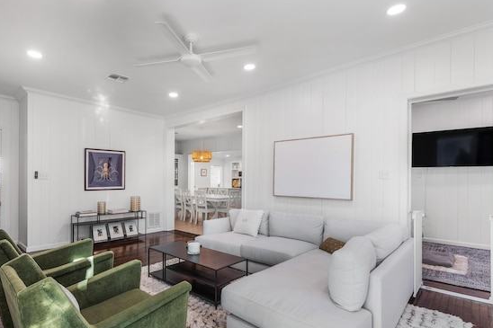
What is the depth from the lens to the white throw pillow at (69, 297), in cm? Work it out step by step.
Edges: (60, 284), (79, 311)
True span across the line of sight: about 19.1 cm
Span in the image = sqrt((79 - 60)^2 + (311 - 284)^2) = 33 px
Focal length: about 280 px
Depth = focal length * true span / span in the image = 280 * 19.1 / 33 = 162.1 cm
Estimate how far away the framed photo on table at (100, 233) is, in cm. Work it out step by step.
Edges: (100, 224), (100, 242)
True span across the line of sight: about 35.1 cm
Span in the image = 242 - 224 = 18 px
Depth = focal length * true span / span in the image = 280 * 35.1 / 18 = 546.0 cm
